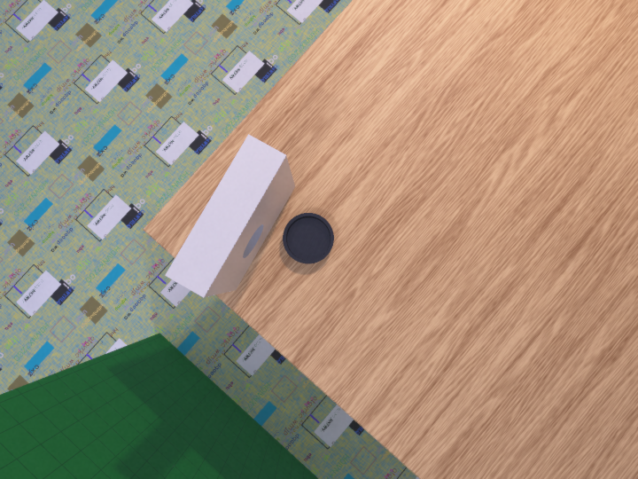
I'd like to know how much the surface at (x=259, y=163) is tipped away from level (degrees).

0

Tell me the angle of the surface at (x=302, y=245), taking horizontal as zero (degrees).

0

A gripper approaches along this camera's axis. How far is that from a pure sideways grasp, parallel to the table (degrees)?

85

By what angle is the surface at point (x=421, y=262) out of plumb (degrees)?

90

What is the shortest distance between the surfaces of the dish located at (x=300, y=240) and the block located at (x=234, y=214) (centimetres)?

2.0

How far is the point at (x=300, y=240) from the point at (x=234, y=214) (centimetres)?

16.9

